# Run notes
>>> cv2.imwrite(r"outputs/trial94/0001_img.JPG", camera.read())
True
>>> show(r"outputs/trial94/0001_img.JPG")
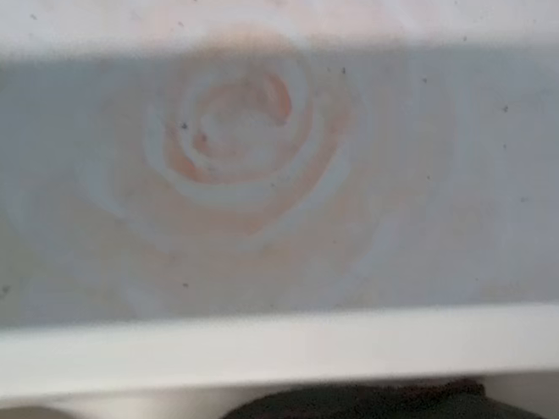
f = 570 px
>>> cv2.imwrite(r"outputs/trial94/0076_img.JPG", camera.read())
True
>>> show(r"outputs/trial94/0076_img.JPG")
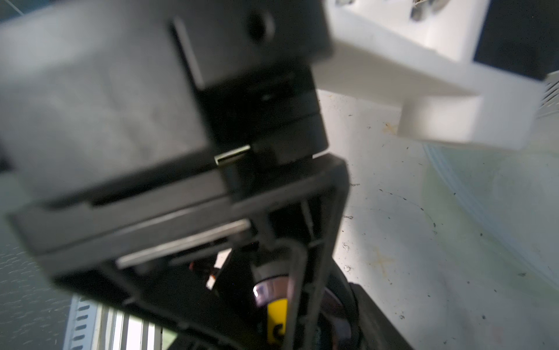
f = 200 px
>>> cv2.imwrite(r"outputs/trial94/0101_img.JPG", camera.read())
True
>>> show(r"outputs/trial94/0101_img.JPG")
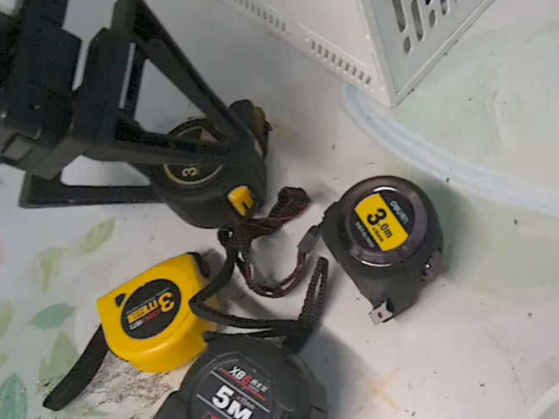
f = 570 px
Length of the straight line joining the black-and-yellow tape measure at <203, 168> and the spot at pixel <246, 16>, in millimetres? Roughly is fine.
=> Around 173 mm.
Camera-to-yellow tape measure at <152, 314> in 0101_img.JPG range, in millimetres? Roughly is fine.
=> About 339 mm from the camera.
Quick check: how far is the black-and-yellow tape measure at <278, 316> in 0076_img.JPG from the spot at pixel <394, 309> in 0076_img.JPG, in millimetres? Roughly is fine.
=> Just about 215 mm.
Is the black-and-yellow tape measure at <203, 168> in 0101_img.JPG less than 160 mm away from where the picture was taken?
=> no
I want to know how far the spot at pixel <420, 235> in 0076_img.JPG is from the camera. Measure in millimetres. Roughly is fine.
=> Roughly 239 mm.
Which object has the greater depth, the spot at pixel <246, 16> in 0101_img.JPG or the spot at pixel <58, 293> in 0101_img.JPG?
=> The spot at pixel <246, 16> in 0101_img.JPG is deeper.
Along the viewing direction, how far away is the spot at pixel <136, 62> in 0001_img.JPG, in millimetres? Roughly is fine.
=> It's about 135 mm away.
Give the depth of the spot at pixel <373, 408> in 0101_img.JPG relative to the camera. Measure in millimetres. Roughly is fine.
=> Estimated at 291 mm.
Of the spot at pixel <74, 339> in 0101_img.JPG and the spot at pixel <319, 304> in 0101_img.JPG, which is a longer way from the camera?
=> Looks like the spot at pixel <74, 339> in 0101_img.JPG.
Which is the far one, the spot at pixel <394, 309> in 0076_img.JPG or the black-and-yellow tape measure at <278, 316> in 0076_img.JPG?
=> Looks like the spot at pixel <394, 309> in 0076_img.JPG.
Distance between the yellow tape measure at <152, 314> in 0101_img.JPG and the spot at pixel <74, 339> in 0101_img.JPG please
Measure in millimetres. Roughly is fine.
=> They're about 73 mm apart.
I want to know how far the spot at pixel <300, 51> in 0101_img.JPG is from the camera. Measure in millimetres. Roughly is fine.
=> Roughly 448 mm from the viewpoint.
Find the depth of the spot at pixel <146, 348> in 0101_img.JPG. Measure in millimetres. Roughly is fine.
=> About 330 mm from the camera.
